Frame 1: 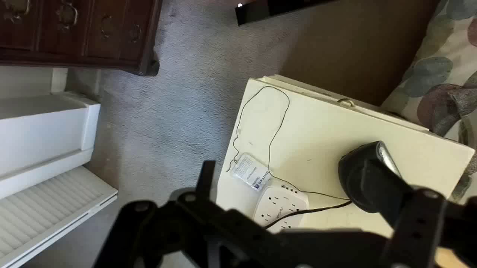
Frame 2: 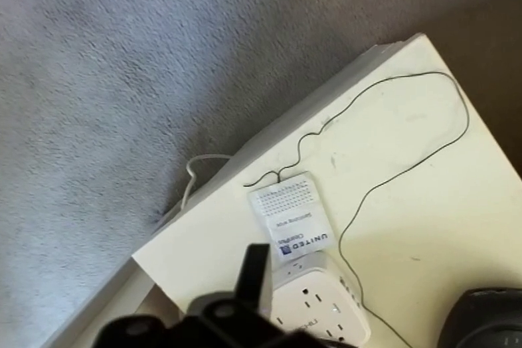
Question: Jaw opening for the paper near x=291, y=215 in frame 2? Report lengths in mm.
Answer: My estimate is 62 mm.

